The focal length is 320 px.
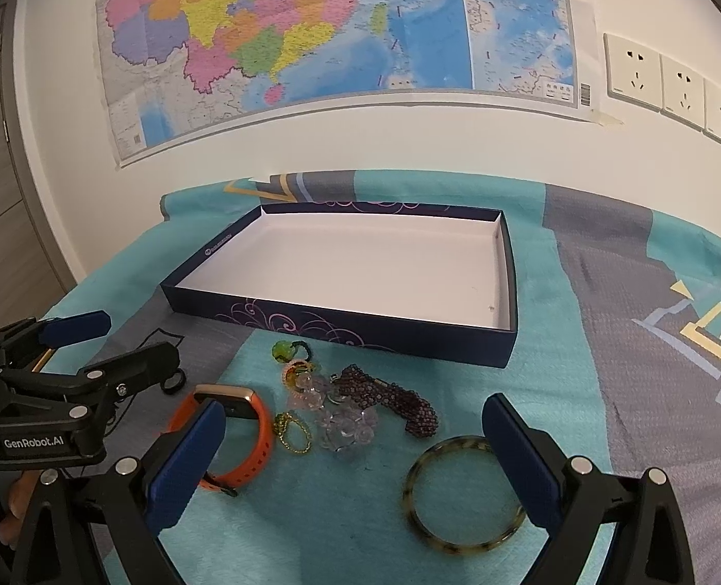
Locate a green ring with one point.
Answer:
(282, 351)

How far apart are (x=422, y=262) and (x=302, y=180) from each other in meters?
0.253

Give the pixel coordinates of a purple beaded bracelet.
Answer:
(391, 399)

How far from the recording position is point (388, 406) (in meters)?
0.169

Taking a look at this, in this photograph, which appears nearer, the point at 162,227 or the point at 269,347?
the point at 269,347

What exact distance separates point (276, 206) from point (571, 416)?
0.381 metres

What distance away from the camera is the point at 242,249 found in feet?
1.150

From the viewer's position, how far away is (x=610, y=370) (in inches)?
6.34

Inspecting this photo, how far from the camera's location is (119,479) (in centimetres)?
5.0

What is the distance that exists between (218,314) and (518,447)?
0.240 m

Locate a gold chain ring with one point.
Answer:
[294, 432]

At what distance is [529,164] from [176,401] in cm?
44.6

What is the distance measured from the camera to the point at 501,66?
27.9 cm

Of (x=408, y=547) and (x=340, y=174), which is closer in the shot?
(x=408, y=547)

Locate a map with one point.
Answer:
[299, 33]

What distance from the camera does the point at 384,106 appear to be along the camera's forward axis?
1.184 ft

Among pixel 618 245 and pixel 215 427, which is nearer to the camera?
pixel 215 427

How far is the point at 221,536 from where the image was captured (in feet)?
0.362

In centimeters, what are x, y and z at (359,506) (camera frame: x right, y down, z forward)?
(0.0, 10.1, 12.5)

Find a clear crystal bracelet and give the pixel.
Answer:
[345, 425]

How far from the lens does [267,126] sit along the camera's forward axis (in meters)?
0.427

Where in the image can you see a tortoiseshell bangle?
[412,481]

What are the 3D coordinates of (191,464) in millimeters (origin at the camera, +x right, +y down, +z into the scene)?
(-49, 49, 72)
